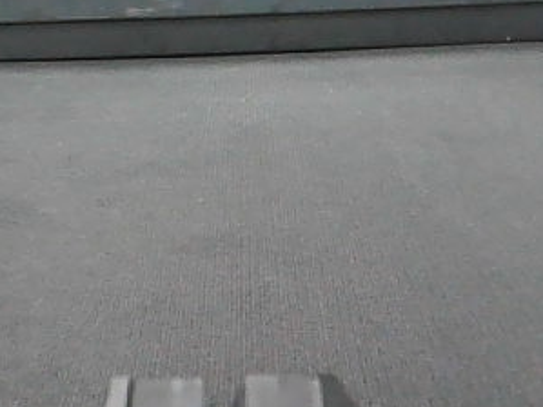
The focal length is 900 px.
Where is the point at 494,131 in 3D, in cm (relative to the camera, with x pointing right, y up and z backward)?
(16.7, 5.4, -68.7)

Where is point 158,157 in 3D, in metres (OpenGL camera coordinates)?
(-0.082, 0.034, -0.652)

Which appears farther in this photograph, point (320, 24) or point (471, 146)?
point (320, 24)

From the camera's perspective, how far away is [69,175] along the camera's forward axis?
622mm

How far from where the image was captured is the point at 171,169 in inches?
24.73

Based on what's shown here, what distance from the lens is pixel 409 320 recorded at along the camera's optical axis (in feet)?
1.420

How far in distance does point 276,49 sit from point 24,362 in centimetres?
58.5

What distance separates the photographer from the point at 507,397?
0.375 m

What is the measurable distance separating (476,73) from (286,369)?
0.517 m

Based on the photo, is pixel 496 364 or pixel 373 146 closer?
pixel 496 364

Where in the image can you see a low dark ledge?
[235, 22]

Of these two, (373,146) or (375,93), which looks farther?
(375,93)

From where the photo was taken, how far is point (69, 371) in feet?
1.296

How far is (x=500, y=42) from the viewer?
93.6cm

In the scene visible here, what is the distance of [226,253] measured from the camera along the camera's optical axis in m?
0.502

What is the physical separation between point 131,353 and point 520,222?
24.8 centimetres

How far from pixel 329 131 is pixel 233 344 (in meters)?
0.314

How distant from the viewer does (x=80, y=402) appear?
374 mm
